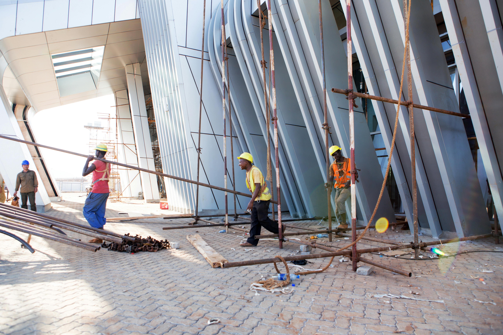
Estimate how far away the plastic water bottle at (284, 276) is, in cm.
365.6
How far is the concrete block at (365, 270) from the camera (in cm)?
388.7
